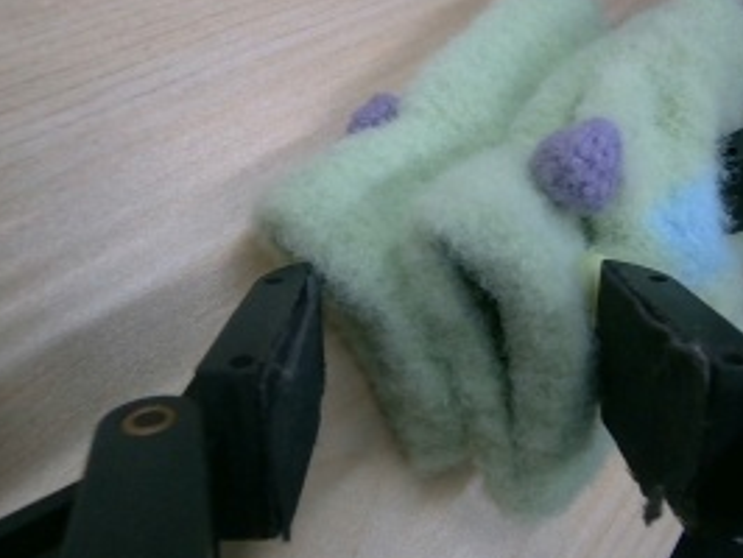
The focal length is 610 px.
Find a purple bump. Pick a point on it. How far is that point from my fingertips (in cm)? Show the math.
Where the fingertips would meet: pixel (465, 305), depth ≈ 11.4 cm
Purple bump: pixel (576, 163), depth ≈ 10.4 cm
Forward = object depth − fingertip depth = 10.4 − 11.4 = -1.0 cm
Right of the fingertips ≈ 1.8 cm
Down from the fingertips ≈ -2.5 cm
Total distance = √(forward² + right² + down²) = √((-1.0)² + 1.8² + (-2.5)²) = 3.2 cm
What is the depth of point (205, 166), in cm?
11.3
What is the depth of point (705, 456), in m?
0.067
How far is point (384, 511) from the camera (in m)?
0.107
